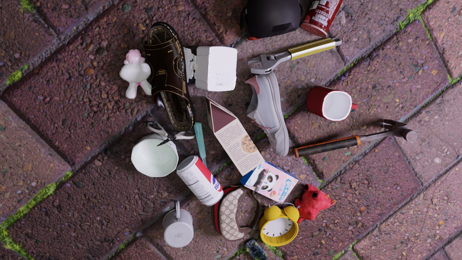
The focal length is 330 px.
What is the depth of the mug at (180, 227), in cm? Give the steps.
Edge pixels: (176, 200), (180, 247)
Physical size ≈ 12.9 cm
Size in the image = √((180 − 176)² + (247 − 200)²) = 47 px
Depth = focal length × physical size ÷ size in the image = 330 × 12.9 ÷ 47 = 90.6 cm
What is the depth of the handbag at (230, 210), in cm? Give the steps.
Edge pixels: (236, 186), (236, 240)
Physical size ≈ 15.6 cm
Size in the image = 240 − 186 = 54 px
Depth = focal length × physical size ÷ size in the image = 330 × 15.6 ÷ 54 = 95.3 cm
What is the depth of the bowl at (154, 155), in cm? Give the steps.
Edge pixels: (130, 155), (178, 155)
Physical size ≈ 12.1 cm
Size in the image = 178 − 130 = 48 px
Depth = focal length × physical size ÷ size in the image = 330 × 12.1 ÷ 48 = 83.2 cm
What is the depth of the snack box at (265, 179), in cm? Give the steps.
Edge pixels: (244, 175), (286, 198)
Physical size ≈ 13.5 cm
Size in the image = √((286 − 244)² + (198 − 175)²) = 48 px
Depth = focal length × physical size ÷ size in the image = 330 × 13.5 ÷ 48 = 92.8 cm
